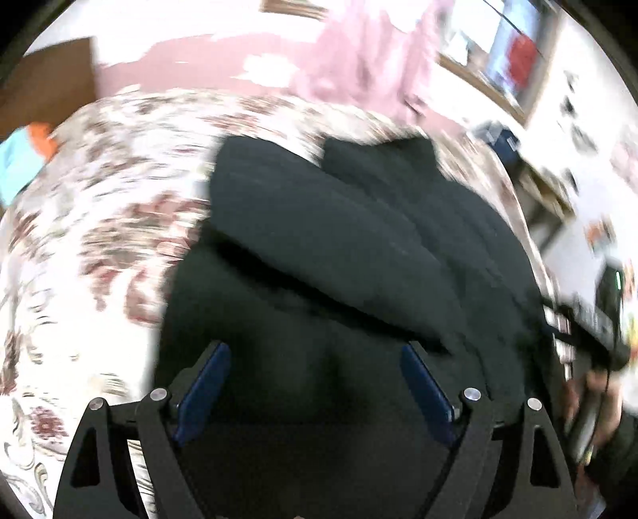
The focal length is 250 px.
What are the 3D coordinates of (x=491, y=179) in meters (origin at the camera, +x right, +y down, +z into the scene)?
(0.822, -0.463, 0.858)

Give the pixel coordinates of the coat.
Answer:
(339, 239)

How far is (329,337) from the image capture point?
16.8 centimetres

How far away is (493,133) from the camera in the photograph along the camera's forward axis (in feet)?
3.11

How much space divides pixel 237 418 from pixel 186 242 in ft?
0.49

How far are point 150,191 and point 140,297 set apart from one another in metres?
0.14

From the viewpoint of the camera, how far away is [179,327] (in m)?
0.15

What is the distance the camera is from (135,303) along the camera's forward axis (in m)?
0.15

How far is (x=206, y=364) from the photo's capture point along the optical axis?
9.2 centimetres

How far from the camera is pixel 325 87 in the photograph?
876 mm

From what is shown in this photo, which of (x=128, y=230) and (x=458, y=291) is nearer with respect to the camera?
(x=128, y=230)

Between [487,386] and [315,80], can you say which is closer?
[487,386]

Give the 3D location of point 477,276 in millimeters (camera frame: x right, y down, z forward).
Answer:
(206, -3, 264)

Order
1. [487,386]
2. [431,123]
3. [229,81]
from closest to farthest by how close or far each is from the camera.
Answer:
[487,386] < [229,81] < [431,123]

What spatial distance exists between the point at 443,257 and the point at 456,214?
12.8 centimetres

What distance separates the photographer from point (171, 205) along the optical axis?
0.713 feet

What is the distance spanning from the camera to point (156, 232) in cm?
19.0

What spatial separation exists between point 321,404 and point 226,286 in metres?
0.11
